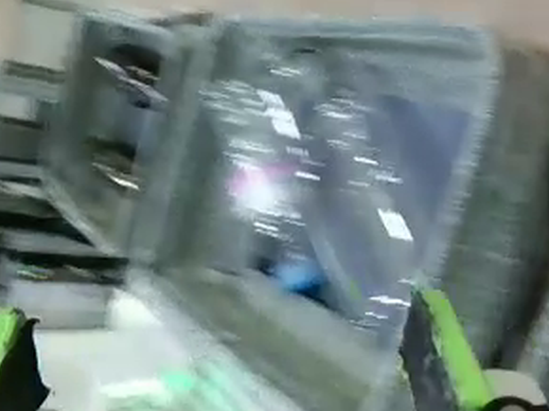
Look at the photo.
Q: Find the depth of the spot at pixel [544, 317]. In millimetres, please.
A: ~370 mm
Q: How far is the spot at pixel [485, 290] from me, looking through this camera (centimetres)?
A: ~32.5 cm
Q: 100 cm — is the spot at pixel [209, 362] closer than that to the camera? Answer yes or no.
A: yes
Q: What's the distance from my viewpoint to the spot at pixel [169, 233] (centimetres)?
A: ~54.3 cm
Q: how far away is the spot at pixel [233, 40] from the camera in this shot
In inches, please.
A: ~20.6 in
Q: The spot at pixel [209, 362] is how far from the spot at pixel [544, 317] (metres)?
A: ~0.558 m
